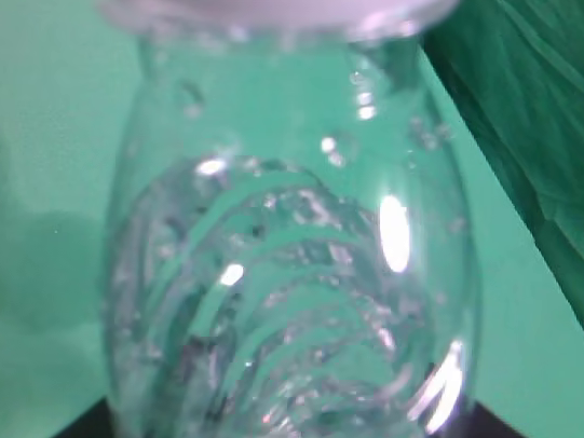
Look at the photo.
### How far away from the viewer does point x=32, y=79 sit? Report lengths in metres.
around 0.231m

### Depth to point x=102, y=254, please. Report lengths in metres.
around 0.218m

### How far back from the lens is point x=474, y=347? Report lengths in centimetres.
around 31.7cm

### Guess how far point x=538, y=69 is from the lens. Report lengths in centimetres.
around 39.0cm

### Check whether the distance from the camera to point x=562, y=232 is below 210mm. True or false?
false

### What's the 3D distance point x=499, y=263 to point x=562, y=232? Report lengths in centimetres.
around 8.1cm

